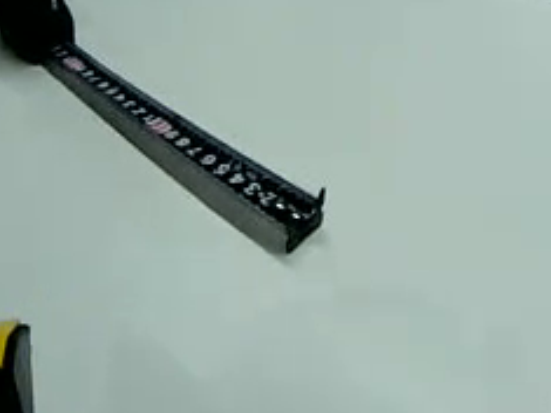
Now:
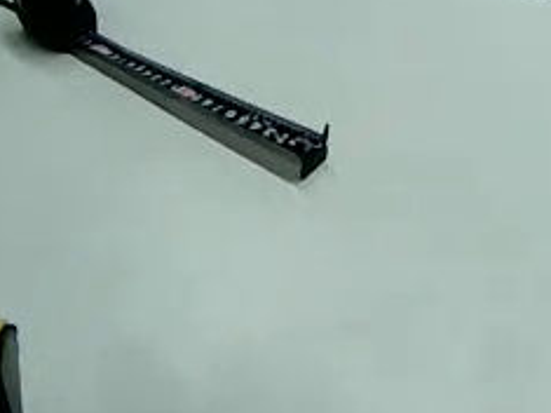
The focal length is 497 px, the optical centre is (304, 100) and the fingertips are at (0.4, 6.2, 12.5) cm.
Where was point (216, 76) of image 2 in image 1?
[202, 103]
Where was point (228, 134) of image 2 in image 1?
[205, 185]
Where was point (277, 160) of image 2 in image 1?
[260, 225]
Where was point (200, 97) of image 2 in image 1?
[176, 134]
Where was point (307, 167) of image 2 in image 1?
[295, 237]
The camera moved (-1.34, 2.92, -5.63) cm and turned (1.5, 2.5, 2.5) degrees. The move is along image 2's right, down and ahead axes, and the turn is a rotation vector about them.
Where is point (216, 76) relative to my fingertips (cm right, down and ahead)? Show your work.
Match in image 1: (202, 103)
Lens distortion: small
Without the rotation = (202, 103) rotated by (-1.5, -2.5, -2.5) degrees = (180, 121)
Disparity in y = 121 − 76 = 45 px
Pixels from centre = 121 − 100 = 21 px
Depth = (focal length × move down − pixels from centre × move ahead) ÷ disparity = (497 × 2.92 − 21 × (-5.63)) ÷ 45 = (1451.24 − (-118.23)) ÷ 45 = 1569.47 ÷ 45 = 34.9 cm
Right of the camera = (x − centre x) × depth ÷ focal length = (216 − 304) × 34.9 ÷ 497 = -6.2 cm
Down from the camera = (y − centre y) × depth ÷ focal length = (76 − 100) × 34.9 ÷ 497 = -1.7 cm
From the fingertips = (right, down, depth) − fingertips = (-6.2, -1.7, 34.9) − (0.4, 6.2, 12.5) = (-6.6, -7.9, 22.4) cm
Would the fingertips close on that exact spot? no
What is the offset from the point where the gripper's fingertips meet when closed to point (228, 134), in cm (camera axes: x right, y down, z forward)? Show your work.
Match in image 1: (205, 185)
Lens distortion: small
Without the rotation = (205, 185) rotated by (-1.5, -2.5, -2.5) degrees = (186, 204)
Disparity in y = 204 − 134 = 70 px
Pixels from centre = 204 − 100 = 104 px
Depth = (focal length × move down − pixels from centre × move ahead) ÷ disparity = (497 × 2.92 − 104 × (-5.63)) ÷ 70 = (1451.24 − (-585.52)) ÷ 70 = 2036.76 ÷ 70 = 29.1 cm
Right of the camera = (x − centre x) × depth ÷ focal length = (228 − 304) × 29.1 ÷ 497 = -4.4 cm
Down from the camera = (y − centre y) × depth ÷ focal length = (134 − 100) × 29.1 ÷ 497 = 2.0 cm
From the fingertips = (right, down, depth) − fingertips = (-4.4, 2.0, 29.1) − (0.4, 6.2, 12.5) = (-4.8, -4.2, 16.6) cm
Would the fingertips close on that exact spot? no
